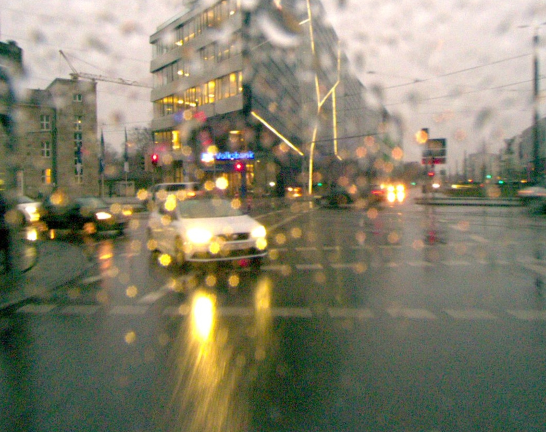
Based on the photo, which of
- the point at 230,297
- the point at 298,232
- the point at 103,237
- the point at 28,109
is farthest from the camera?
the point at 28,109

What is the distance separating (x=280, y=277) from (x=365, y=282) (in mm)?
1632

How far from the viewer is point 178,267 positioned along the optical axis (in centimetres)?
959

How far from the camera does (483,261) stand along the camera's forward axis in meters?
9.83

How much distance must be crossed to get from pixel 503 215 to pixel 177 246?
1727 centimetres

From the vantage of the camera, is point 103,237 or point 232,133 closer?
point 103,237

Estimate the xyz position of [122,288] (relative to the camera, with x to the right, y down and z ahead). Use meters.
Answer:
(-2.65, 1.28, 8.51)

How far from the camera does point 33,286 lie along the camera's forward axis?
8.85 metres

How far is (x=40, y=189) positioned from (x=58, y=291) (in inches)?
2336

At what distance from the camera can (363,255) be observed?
11.1m

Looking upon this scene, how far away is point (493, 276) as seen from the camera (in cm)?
840

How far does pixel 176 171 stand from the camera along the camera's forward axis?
200 feet

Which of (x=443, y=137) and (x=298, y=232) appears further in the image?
(x=443, y=137)

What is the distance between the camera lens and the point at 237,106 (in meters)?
43.7

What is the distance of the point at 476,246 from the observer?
11.9m

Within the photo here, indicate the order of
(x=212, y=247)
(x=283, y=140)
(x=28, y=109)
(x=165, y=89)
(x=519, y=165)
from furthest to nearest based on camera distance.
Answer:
(x=28, y=109), (x=165, y=89), (x=283, y=140), (x=519, y=165), (x=212, y=247)

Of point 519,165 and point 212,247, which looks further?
point 519,165

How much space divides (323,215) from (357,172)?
155 ft

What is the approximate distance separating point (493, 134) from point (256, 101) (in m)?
48.0

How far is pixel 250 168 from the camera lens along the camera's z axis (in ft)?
183

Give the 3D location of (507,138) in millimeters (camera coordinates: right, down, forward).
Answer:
(17509, -5761, 34833)

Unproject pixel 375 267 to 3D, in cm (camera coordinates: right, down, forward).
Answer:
(209, 102, 959)

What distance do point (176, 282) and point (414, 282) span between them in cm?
481
